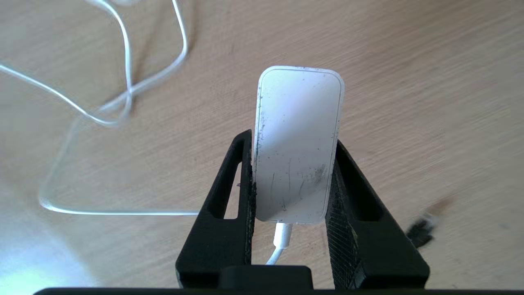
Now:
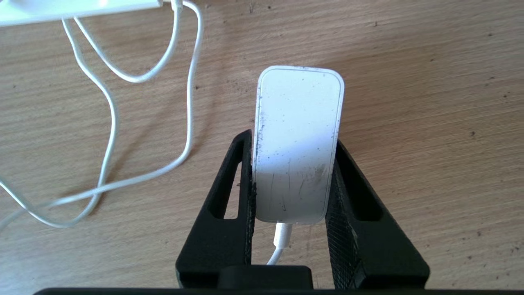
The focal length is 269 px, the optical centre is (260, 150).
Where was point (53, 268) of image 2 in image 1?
[115, 154]
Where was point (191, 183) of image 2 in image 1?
[194, 72]
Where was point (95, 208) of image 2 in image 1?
[129, 106]
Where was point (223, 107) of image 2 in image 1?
[203, 7]
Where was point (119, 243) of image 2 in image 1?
[155, 127]
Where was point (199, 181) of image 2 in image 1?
[200, 69]
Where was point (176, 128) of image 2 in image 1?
[172, 32]
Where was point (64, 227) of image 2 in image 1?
[112, 125]
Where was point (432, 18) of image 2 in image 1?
out of view
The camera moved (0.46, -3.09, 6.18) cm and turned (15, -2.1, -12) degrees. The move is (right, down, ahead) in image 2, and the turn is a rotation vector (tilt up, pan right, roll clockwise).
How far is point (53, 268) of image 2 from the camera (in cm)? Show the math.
Same point in image 1: (115, 154)
Lens distortion: small
With the camera's turn undone = (115, 154) rotated by (-15, 2.1, 12) degrees = (119, 195)
Disparity in y = 195 − 268 = -73 px
Pixels from centre = 195 − 150 = 45 px
Depth = (focal length × move down − pixels from centre × move ahead) / disparity = (269 × (-3.09) − 45 × 6.18) / (-73) = (-831.21 − 278.1) / (-73) = -1109.31 / (-73) = 15.2 cm
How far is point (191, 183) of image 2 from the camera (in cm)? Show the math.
Same point in image 1: (194, 72)
Lens distortion: small
With the camera's turn undone = (194, 72) rotated by (-15, 2.1, 12) degrees = (217, 134)
Disparity in y = 134 − 183 = -49 px
Pixels from centre = 134 − 150 = -16 px
Depth = (focal length × move down − pixels from centre × move ahead) / disparity = (269 × (-3.09) − (-16) × 6.18) / (-49) = (-831.21 − (-98.88)) / (-49) = -732.33 / (-49) = 14.9 cm
